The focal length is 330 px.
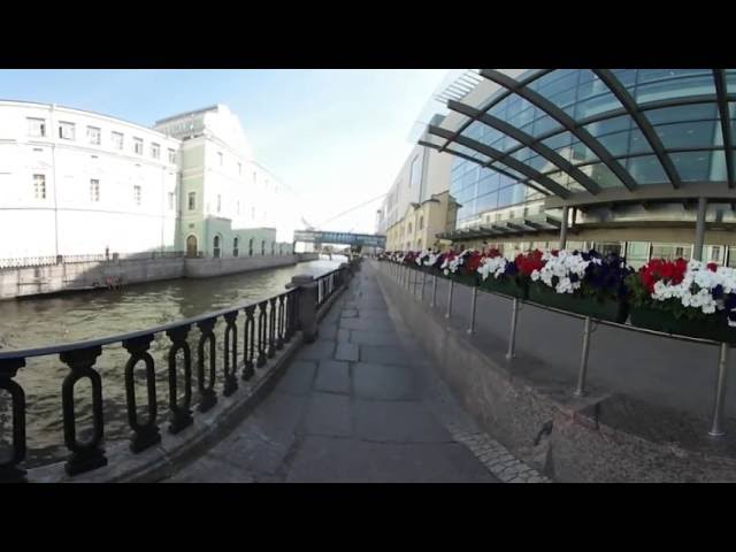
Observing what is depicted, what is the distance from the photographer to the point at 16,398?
172cm

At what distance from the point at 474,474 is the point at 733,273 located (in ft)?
7.00

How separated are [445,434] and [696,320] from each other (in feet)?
6.82

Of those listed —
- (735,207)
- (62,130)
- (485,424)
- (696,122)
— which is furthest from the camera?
(62,130)

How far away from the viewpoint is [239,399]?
3.17m

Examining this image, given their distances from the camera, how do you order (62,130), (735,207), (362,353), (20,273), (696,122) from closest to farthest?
(362,353)
(696,122)
(735,207)
(20,273)
(62,130)

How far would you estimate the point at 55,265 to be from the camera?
20.2 metres

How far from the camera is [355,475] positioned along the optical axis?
242cm

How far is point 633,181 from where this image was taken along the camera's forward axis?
38.2 feet

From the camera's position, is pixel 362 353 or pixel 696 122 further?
pixel 696 122

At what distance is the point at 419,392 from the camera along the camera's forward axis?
13.6 feet

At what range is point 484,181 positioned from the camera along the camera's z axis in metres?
23.8

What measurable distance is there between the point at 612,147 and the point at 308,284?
13719mm

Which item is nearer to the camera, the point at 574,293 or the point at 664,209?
the point at 574,293

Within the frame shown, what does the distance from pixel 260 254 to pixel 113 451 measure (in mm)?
49206

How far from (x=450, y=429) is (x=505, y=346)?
1116mm

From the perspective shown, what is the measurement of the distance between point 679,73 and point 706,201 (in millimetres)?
4431

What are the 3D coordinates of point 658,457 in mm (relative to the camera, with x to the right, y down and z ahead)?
(1653, 1031, 1892)

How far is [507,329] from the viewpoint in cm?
466

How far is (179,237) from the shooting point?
35906mm

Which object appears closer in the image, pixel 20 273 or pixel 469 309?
pixel 469 309

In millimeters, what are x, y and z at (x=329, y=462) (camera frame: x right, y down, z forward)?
(-298, 1443, 2566)

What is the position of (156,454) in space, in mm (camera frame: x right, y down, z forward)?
(-1407, 1192, 2215)
